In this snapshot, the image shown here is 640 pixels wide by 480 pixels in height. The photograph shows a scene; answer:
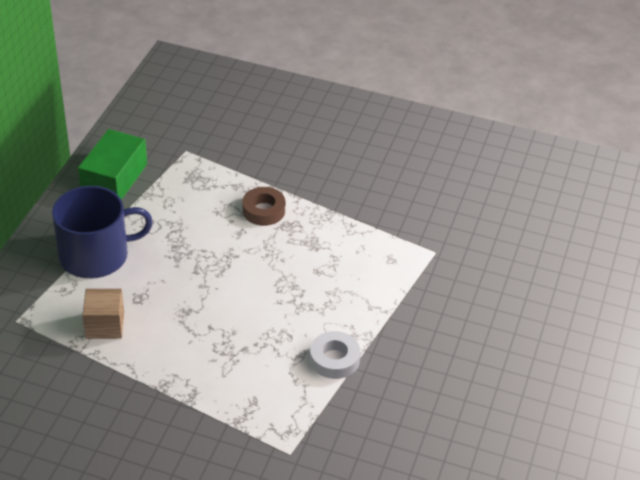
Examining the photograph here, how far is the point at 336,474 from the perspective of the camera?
1526mm

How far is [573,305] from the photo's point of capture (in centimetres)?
173.0

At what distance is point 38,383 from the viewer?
5.276 feet

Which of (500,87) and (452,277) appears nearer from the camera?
(452,277)

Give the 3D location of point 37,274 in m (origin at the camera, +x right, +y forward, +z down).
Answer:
(-0.373, 1.739, 0.046)

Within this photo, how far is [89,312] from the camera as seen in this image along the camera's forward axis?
163.2cm

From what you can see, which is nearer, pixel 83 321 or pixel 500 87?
pixel 83 321

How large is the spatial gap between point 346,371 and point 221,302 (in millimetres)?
201

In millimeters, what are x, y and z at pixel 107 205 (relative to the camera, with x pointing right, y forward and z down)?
(-284, 1759, -46)

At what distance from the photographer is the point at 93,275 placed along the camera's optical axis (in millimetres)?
1732

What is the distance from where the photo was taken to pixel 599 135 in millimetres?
3106

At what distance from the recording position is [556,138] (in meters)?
1.974

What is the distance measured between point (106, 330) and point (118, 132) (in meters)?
0.350

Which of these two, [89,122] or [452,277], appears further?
[89,122]

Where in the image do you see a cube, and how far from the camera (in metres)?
[103, 313], 1.631 metres

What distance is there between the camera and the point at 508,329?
1696 millimetres

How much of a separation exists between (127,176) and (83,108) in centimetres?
132.4

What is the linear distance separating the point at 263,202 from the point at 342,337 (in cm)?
28.6

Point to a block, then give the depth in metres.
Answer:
[114, 162], 1.829 metres
